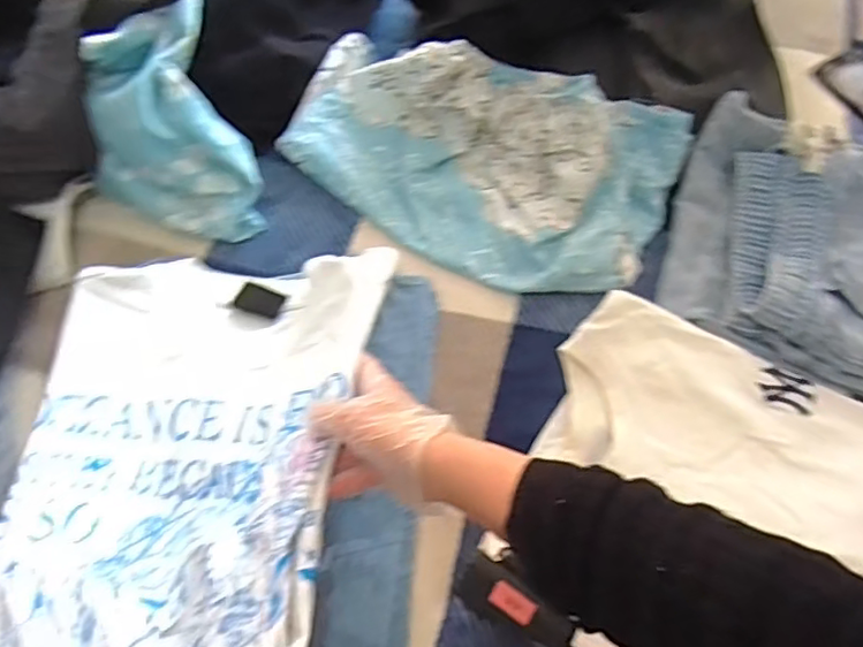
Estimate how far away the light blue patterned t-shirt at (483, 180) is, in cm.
67.4
